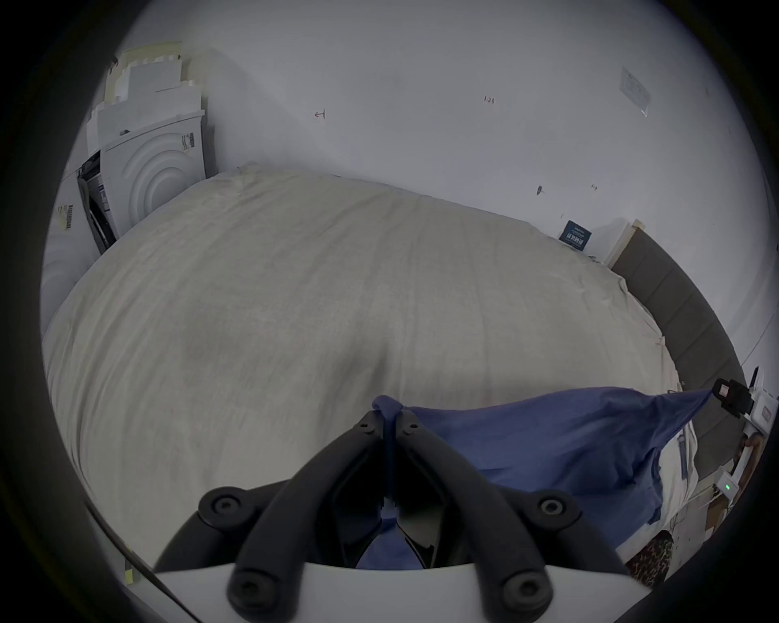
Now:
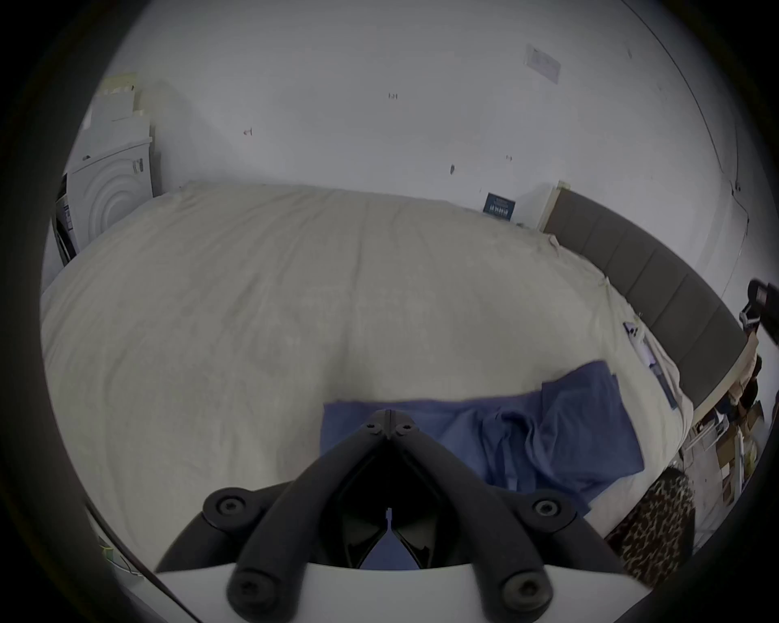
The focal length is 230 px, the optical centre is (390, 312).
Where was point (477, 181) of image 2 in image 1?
[559, 206]
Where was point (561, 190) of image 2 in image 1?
[636, 229]
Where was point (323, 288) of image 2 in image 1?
[459, 370]
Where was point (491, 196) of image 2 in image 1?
[570, 224]
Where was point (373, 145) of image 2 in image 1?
[462, 151]
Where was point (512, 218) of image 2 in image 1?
[585, 249]
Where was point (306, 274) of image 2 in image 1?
[437, 347]
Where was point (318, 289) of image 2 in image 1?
[455, 372]
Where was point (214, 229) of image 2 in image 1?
[299, 246]
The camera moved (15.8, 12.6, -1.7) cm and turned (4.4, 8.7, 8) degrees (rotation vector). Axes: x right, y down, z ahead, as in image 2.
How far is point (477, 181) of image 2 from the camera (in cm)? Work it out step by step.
In image 1: (559, 206)
Lens distortion: too large to triangulate
Estimated depth ≈ 96.6 cm
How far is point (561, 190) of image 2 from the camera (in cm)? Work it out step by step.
In image 1: (636, 229)
Lens distortion: too large to triangulate
Estimated depth ≈ 87.5 cm
